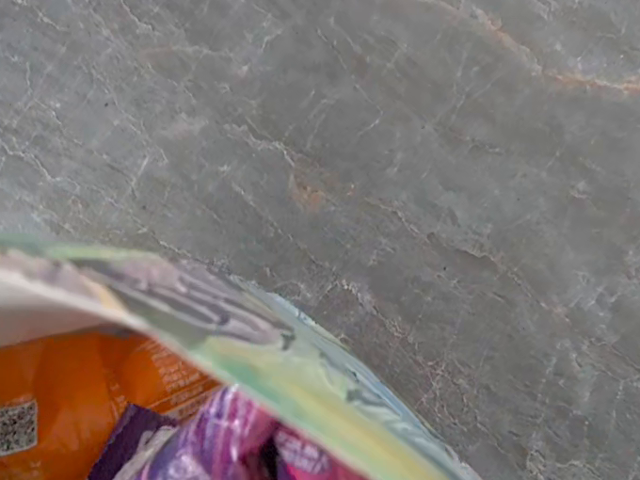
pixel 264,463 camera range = 10.2 centimeters.
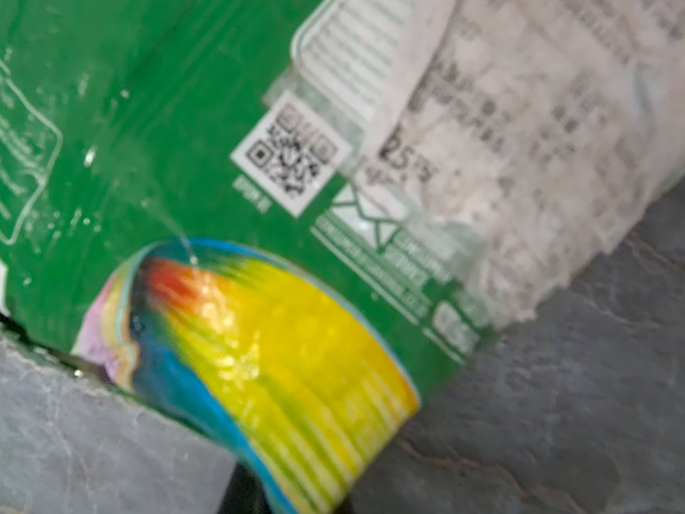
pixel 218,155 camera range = 7.0 centimeters.
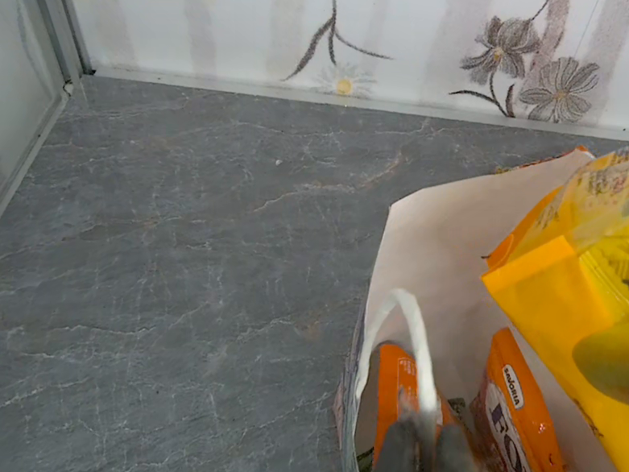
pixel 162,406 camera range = 45.6 centimeters.
